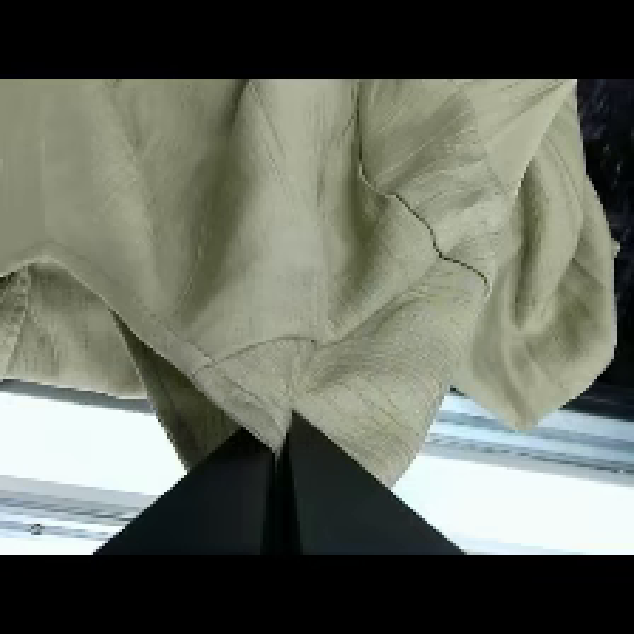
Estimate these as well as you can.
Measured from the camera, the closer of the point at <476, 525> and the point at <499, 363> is the point at <499, 363>.
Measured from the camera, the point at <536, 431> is 430 mm away.
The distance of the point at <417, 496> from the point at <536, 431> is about 90 mm.
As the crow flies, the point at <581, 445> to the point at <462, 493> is 84 mm.
